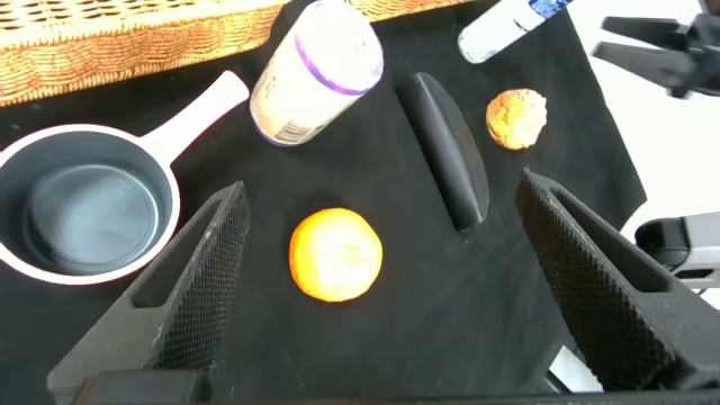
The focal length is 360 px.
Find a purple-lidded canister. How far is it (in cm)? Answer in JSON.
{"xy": [323, 69], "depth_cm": 22.5}
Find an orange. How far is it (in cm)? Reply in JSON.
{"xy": [335, 246], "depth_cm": 27.2}
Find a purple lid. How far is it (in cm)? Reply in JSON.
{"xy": [339, 46], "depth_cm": 22.9}
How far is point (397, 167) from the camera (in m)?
0.38
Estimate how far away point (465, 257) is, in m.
0.40
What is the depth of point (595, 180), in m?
0.59
